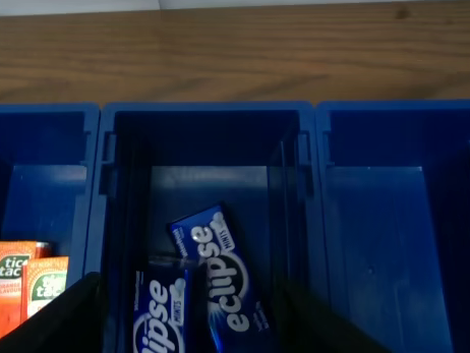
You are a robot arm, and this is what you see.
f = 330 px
Operator: Is 15cm more than the distance from the fingertips to the blue tray at pixel x=207, y=108? (Y/N)
Robot: Y
